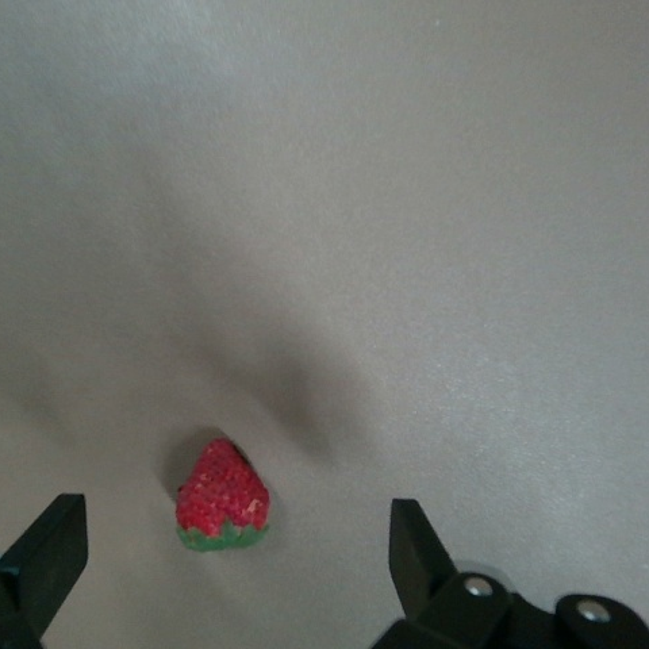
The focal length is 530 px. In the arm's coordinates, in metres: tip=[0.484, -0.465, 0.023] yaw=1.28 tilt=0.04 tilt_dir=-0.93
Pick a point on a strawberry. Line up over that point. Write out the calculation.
Strawberry: pixel (223, 496)
Going straight down, the gripper lands at: (240, 518)
Offset right in the picture ~ -0.005 m
Offset up in the picture ~ 0.007 m
Picture right, in the arm's axes = (cos(yaw), sin(yaw)) = (cos(1.28), sin(1.28)) = (0.287, 0.958)
Picture up, in the arm's axes = (-sin(yaw), cos(yaw)) = (-0.958, 0.287)
Move = offset right * picture right + offset up * picture up = -0.005 * (0.287, 0.958) + 0.007 * (-0.958, 0.287) = (-0.008, -0.003) m
Goal = tip + move = (0.484, -0.465) + (-0.008, -0.003) = (0.476, -0.468) m
Length of the move = sqrt((-0.008)**2 + (-0.003)**2) = 0.009 m
Lined up before the move (within 0.02 m)? 0.009 < 0.02, so yes
